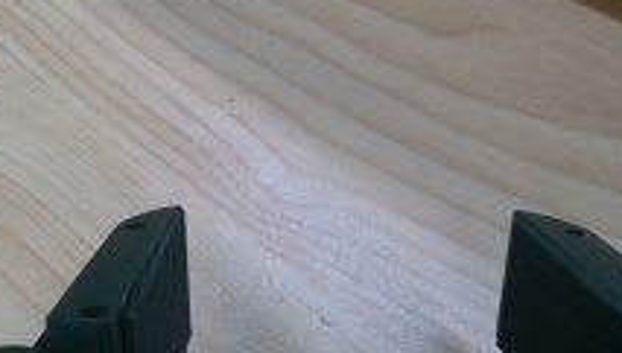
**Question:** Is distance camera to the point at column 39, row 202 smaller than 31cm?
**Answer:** yep

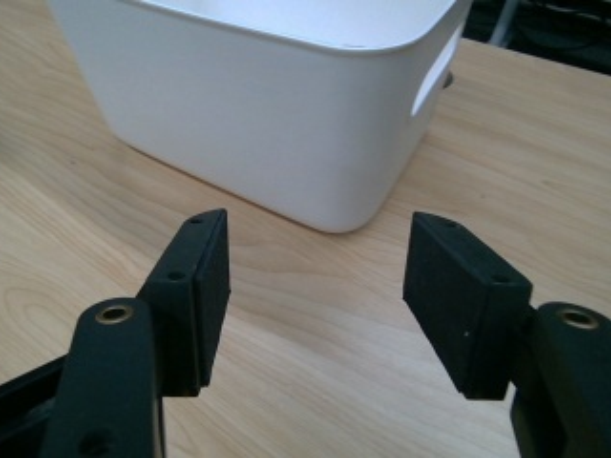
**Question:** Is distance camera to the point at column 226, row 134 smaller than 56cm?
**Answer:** yep

